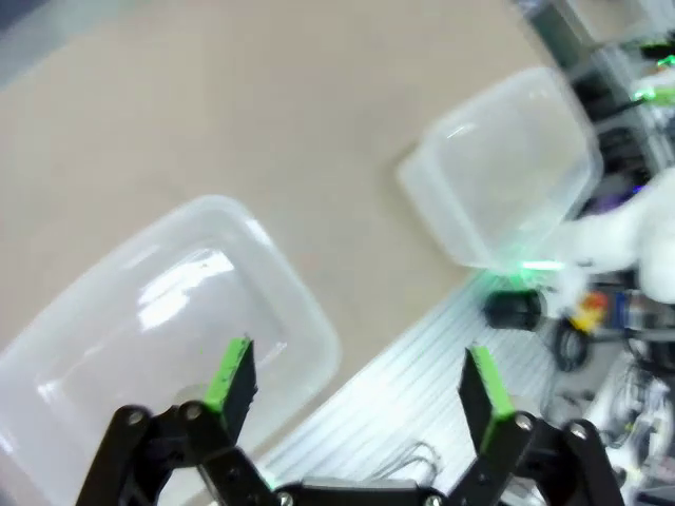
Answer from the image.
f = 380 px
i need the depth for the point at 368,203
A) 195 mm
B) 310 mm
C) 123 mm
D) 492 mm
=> D
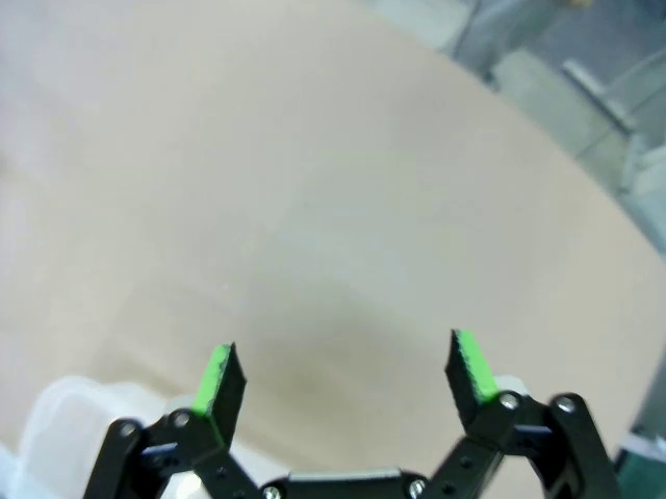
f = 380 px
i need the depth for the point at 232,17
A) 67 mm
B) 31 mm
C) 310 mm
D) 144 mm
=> C
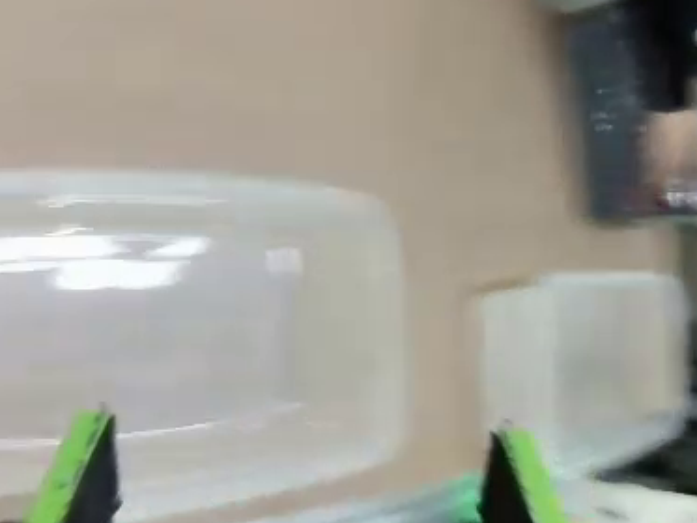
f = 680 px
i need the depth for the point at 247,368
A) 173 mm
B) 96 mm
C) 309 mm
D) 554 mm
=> D
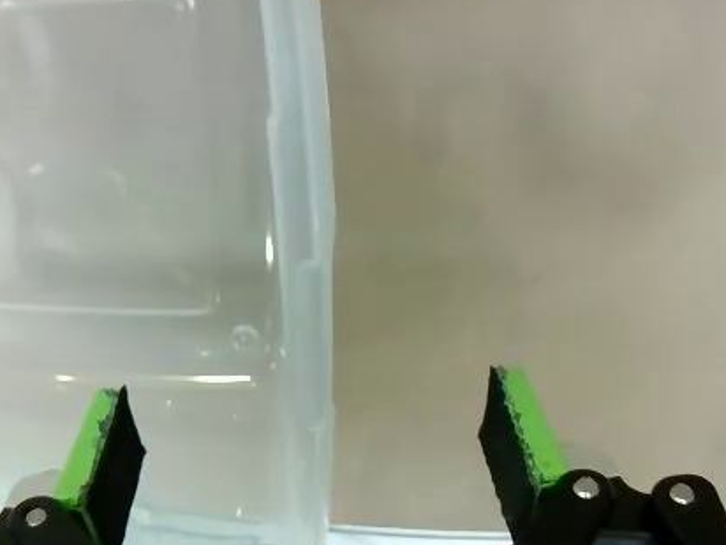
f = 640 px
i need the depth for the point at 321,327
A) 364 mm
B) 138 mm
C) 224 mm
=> C
